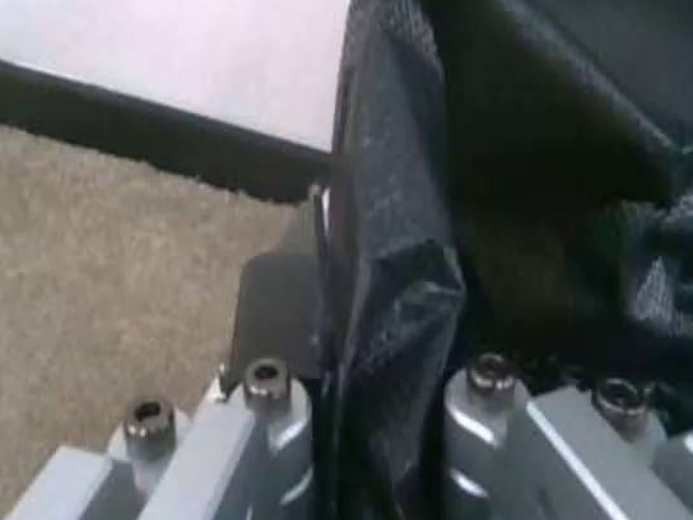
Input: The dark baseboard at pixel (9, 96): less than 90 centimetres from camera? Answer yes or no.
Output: yes
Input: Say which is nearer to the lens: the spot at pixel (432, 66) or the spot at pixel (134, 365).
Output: spot at pixel (432, 66)
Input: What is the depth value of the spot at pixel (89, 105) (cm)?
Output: 52.4
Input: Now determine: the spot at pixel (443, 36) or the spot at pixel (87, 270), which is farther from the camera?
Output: spot at pixel (87, 270)
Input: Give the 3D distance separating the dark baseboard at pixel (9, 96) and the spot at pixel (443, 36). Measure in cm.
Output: 50.6
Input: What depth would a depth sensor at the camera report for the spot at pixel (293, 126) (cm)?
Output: 54.4
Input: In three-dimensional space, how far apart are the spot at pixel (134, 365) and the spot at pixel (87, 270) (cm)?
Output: 7.6
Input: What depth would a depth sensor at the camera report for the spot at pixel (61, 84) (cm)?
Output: 51.3
